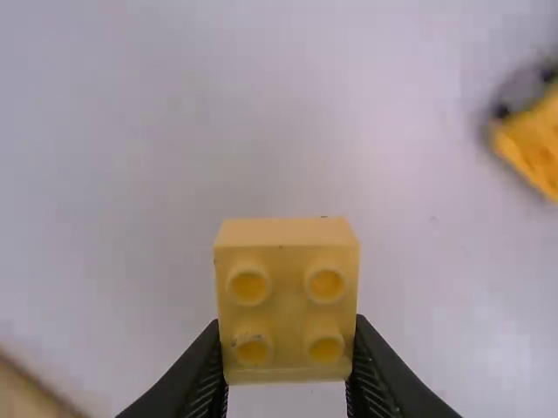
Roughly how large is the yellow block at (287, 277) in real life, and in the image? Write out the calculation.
Real size ≈ 4.1 cm
Edge pixels: (285, 220), (291, 381)
Size in pixels = √((291 - 285)² + (381 - 220)²) = 161 px
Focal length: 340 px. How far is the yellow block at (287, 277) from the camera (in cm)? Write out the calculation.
Depth = focal length · real size / size in pixels = 340 · 4.1 / 161 = 8.7 cm
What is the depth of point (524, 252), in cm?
17.9
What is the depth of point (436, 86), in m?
0.161
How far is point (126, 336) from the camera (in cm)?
21.3
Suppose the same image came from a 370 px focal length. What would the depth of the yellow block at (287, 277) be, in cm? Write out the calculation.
Depth = focal length · real size / size in pixels = 370 · 4.1 / 161 = 9.4 cm
